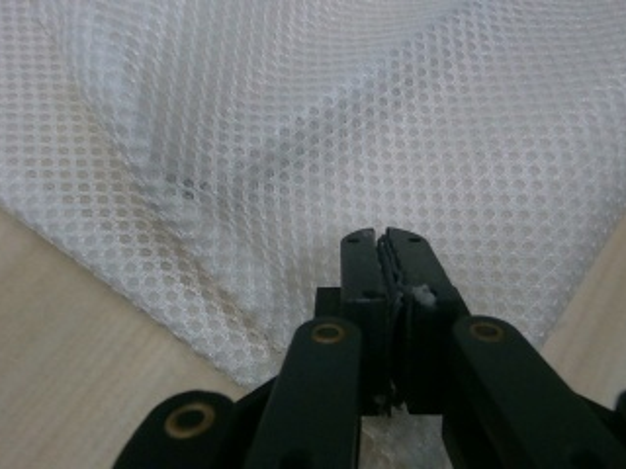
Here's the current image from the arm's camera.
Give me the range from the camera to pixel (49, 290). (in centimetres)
14.3 centimeters
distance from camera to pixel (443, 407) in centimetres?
7.5 centimeters
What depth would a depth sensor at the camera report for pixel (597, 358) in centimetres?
13.7 centimeters
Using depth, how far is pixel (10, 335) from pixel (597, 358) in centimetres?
19.0 centimeters
